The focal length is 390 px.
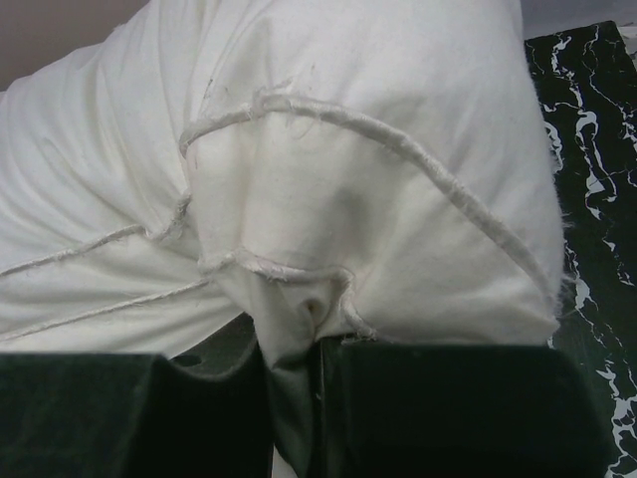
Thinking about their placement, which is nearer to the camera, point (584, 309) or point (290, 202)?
point (290, 202)

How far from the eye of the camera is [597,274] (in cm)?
34.8

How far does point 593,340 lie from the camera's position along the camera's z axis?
0.331 meters

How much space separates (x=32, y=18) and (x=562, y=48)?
58.7cm

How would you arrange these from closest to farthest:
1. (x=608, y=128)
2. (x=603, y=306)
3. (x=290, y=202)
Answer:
(x=290, y=202)
(x=603, y=306)
(x=608, y=128)

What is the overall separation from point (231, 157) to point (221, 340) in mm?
45

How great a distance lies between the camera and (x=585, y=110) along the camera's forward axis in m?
0.403

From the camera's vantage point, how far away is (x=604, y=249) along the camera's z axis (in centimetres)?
35.3

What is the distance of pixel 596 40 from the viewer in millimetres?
426

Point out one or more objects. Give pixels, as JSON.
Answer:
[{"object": "pillow", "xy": [348, 149]}]

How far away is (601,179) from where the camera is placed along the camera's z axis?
375 millimetres

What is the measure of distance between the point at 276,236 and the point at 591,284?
35.9 centimetres

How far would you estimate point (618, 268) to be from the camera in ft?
1.133

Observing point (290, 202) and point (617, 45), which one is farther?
point (617, 45)

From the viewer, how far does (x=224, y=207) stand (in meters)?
0.101

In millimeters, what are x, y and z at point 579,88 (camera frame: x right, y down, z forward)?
(278, -165, 413)

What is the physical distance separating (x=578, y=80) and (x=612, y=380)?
12.07 inches

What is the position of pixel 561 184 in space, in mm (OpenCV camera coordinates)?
(240, -57, 383)
